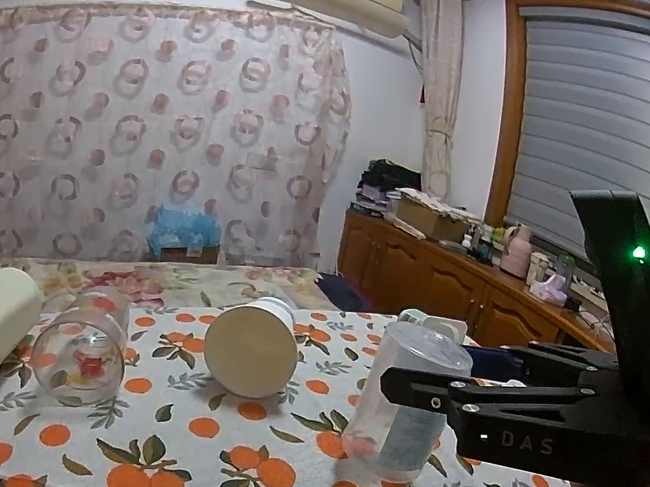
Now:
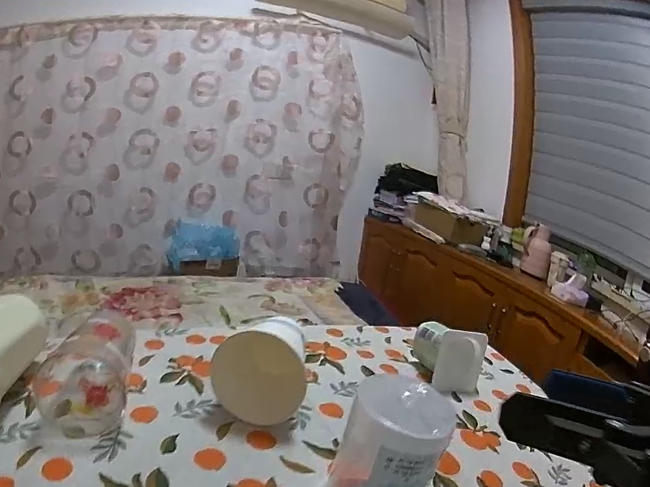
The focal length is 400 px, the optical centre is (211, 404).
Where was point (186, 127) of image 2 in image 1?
[173, 115]
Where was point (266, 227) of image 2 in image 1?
[248, 216]
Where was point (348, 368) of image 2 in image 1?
[332, 349]
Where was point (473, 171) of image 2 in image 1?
[457, 170]
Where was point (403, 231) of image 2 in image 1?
[384, 225]
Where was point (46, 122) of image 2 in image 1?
[34, 105]
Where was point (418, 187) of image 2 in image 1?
[401, 183]
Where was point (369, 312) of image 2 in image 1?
[348, 302]
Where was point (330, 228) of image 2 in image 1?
[311, 220]
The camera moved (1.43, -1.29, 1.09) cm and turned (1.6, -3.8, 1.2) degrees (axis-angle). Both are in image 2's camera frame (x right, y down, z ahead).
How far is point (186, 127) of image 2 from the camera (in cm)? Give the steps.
Match in image 1: (173, 115)
Lens distortion: too large to triangulate
Estimated depth ≈ 170.3 cm
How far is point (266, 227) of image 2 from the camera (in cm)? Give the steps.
Match in image 1: (248, 216)
Lens distortion: too large to triangulate
Estimated depth ≈ 205.0 cm
